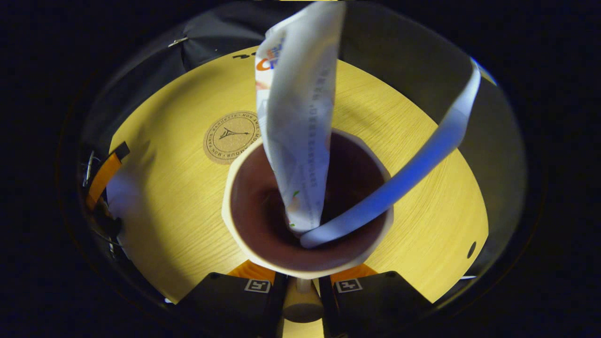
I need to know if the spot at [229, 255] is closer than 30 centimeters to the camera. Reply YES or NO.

YES

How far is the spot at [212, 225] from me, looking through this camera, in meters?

Around 0.14 meters.

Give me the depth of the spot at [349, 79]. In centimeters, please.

The spot at [349, 79] sits about 24 centimeters away.

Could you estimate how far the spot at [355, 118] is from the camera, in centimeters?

20 centimeters from the camera.

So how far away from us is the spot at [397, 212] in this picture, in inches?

Looks like 6 inches.

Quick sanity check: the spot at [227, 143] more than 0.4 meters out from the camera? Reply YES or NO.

NO

